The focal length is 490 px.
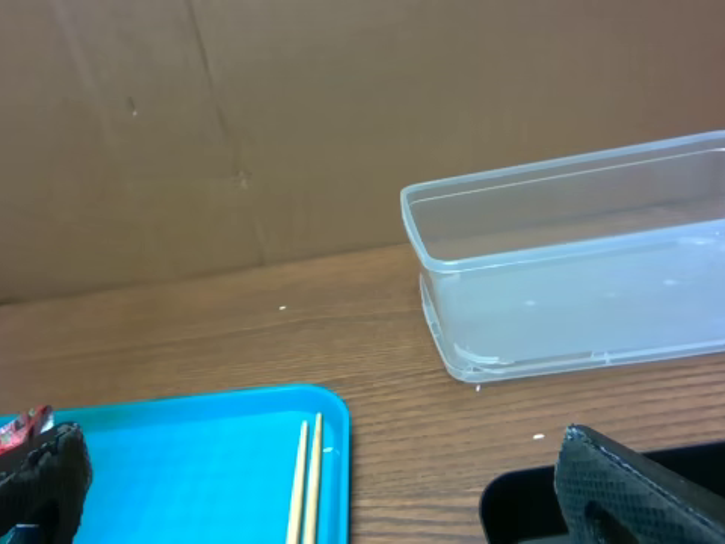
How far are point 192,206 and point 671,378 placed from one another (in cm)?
52.4

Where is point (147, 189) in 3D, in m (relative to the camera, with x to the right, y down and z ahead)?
(-0.273, -0.104, 0.599)

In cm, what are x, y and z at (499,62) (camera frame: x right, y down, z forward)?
(14.6, -22.7, 54.2)

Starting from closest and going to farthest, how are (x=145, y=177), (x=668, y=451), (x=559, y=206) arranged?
(x=668, y=451)
(x=559, y=206)
(x=145, y=177)

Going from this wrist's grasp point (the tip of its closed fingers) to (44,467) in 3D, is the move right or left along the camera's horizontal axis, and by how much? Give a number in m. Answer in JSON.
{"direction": "left", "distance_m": 0.044}

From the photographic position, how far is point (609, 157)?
48.6 cm

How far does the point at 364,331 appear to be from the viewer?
469 millimetres

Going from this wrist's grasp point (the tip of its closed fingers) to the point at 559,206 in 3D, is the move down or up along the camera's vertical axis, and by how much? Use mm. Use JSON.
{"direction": "up", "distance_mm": 100}

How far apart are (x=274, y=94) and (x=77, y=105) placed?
23.5 cm

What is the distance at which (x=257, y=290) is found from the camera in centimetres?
58.7

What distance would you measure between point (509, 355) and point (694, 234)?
0.468ft

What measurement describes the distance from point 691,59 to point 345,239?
0.42m

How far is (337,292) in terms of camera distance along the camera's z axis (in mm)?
551

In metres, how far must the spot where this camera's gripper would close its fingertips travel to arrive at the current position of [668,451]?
0.23

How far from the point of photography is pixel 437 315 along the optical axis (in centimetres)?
42.1

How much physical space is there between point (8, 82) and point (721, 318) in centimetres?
73.4

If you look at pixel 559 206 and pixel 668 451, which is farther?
pixel 559 206

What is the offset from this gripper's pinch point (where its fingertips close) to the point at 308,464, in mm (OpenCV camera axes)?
(-28, 95, 233)

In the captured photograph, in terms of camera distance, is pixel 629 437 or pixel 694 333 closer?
pixel 629 437

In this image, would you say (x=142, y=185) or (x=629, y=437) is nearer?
(x=629, y=437)

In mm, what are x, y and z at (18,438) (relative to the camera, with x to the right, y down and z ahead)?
(-257, 125, 343)

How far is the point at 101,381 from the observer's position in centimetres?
46.3

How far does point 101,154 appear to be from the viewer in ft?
1.89

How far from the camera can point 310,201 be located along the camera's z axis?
61.1cm

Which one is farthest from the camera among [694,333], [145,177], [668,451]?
[145,177]

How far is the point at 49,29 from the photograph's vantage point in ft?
1.67

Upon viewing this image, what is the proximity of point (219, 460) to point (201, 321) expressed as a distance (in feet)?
0.74
